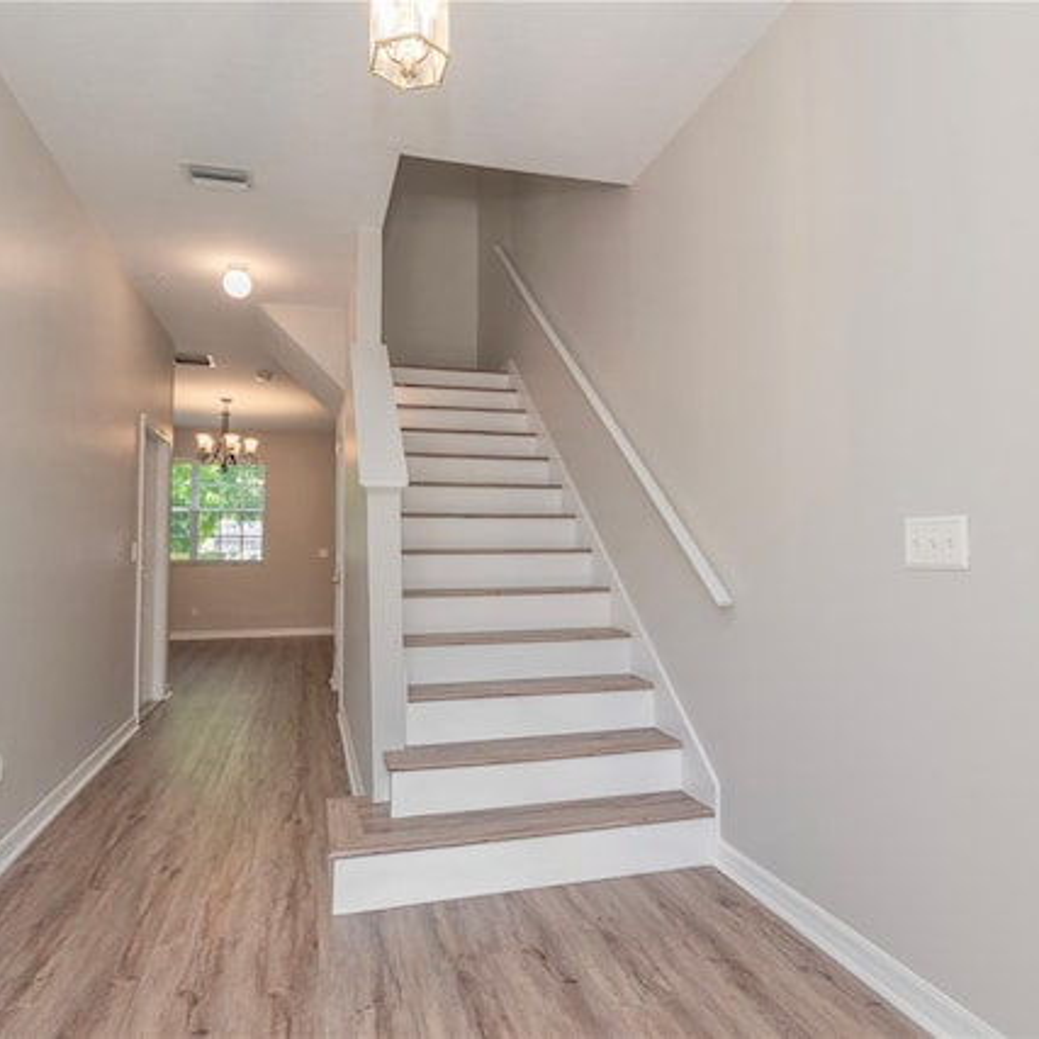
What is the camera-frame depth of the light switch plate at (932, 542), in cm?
157.2
